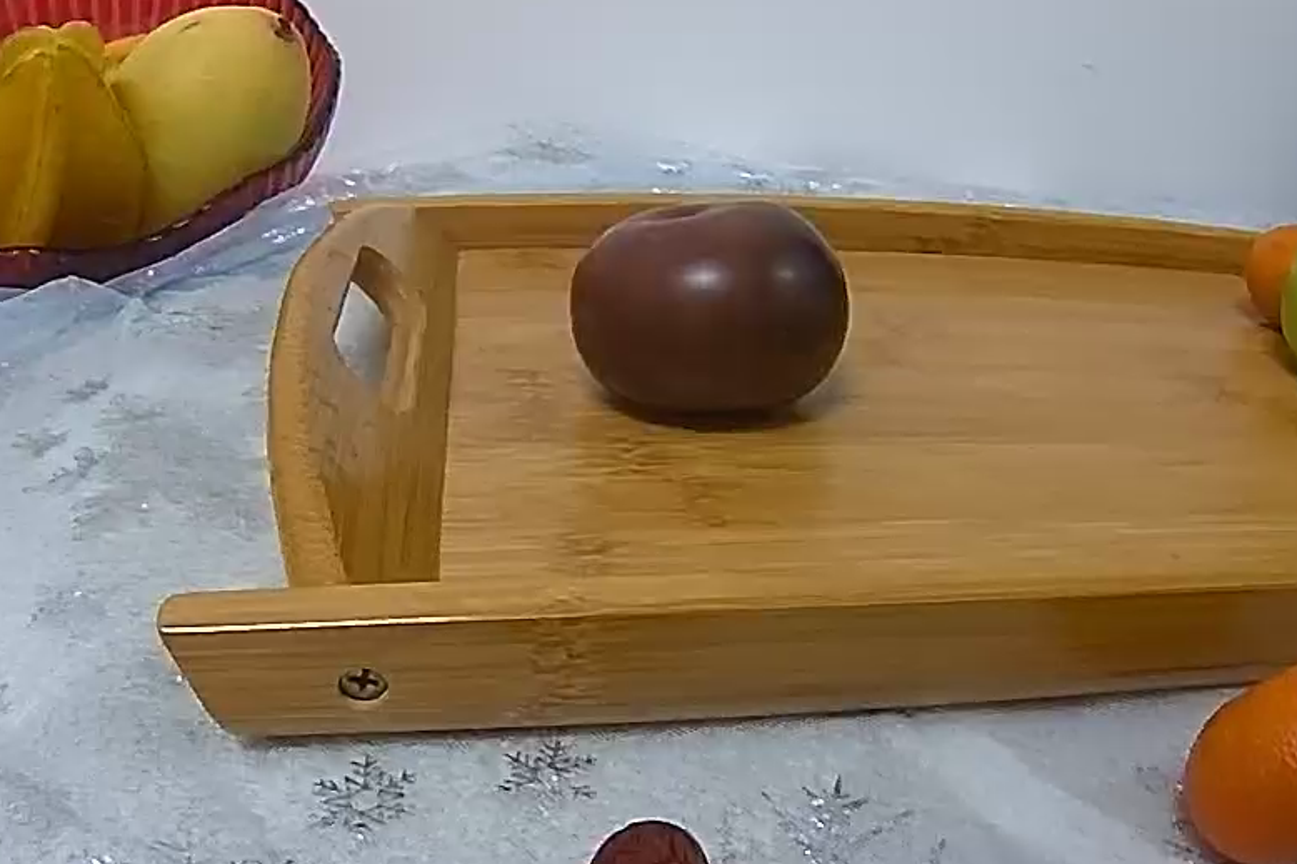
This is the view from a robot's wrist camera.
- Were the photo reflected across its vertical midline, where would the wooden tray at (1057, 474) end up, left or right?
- left
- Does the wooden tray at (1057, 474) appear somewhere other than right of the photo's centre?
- no
